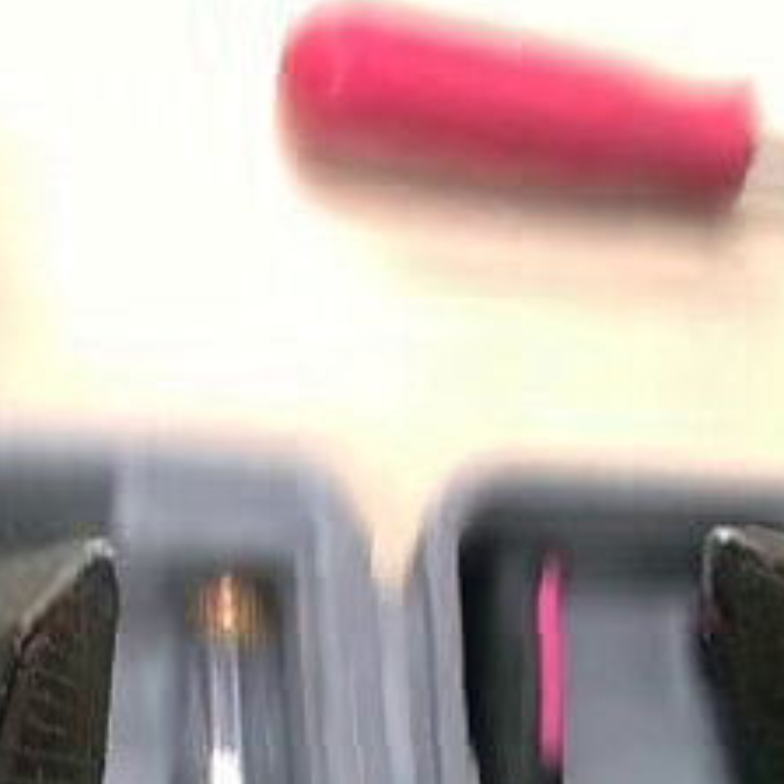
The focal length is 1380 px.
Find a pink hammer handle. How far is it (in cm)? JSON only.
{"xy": [386, 82], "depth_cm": 22.9}
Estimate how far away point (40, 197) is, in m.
0.218
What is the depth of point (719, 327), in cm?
24.7
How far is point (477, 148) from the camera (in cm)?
23.4
